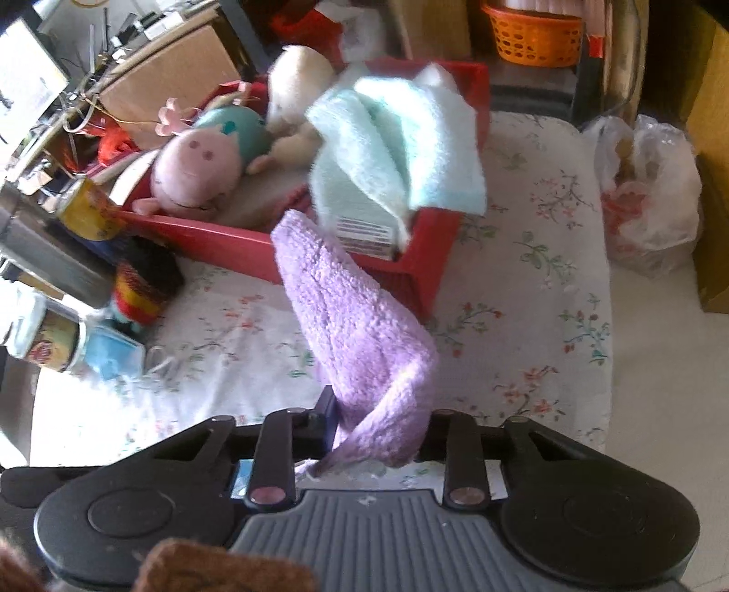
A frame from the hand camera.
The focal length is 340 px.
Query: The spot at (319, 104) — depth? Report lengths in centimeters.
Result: Around 18.1 cm.
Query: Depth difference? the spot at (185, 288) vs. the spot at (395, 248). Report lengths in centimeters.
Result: Approximately 10.1 cm.
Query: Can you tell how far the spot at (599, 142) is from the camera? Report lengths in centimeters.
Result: I'd estimate 36.3 cm.
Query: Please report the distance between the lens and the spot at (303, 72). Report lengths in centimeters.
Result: It's about 18.7 cm away.
